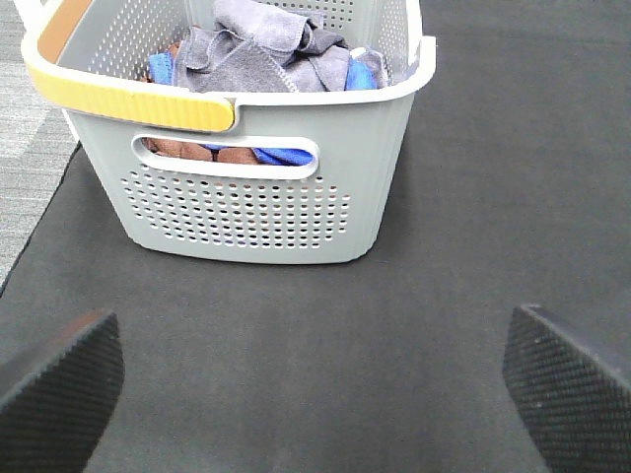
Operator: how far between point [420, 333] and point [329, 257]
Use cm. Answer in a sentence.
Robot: Point [420, 333] and point [329, 257] are 9.7 centimetres apart.
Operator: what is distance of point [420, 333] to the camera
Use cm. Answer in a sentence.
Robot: The camera sees point [420, 333] at a depth of 39.4 centimetres.
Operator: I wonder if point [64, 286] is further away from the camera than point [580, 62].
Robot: No
